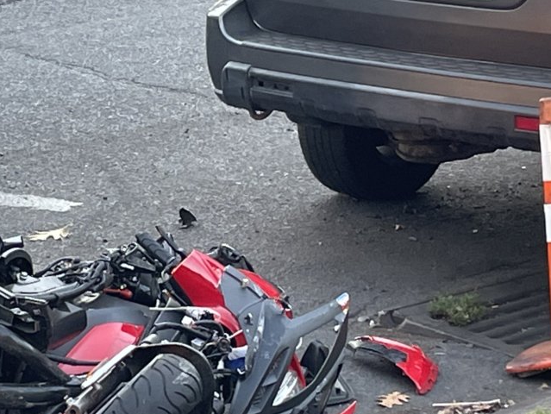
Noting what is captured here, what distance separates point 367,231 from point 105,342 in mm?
2425

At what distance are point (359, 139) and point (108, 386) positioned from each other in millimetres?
2876

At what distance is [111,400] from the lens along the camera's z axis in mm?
4005

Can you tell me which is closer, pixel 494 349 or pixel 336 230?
pixel 494 349

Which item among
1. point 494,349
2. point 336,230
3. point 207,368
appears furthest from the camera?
point 336,230

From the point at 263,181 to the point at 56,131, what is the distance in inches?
45.6

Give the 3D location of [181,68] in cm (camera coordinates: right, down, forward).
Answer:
(-48, -71, 925)

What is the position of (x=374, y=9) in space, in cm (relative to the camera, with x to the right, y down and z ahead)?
(32, -63, 576)

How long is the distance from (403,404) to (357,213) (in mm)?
1875

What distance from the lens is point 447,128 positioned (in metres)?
5.65

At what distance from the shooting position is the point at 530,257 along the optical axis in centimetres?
652

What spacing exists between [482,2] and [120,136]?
2.75 metres

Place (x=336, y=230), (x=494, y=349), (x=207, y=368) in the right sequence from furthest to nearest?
(x=336, y=230) → (x=494, y=349) → (x=207, y=368)

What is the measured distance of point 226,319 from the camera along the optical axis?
4.51 metres

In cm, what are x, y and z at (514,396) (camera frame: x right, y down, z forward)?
(68, 54, 523)

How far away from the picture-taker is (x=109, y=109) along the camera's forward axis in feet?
27.6

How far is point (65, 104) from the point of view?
27.8 feet

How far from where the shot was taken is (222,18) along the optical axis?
6.16m

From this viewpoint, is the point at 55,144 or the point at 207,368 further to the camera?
the point at 55,144

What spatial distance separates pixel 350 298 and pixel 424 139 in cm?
58

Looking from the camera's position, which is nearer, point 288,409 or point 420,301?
point 288,409

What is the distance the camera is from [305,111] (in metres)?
5.97

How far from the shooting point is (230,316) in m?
4.53
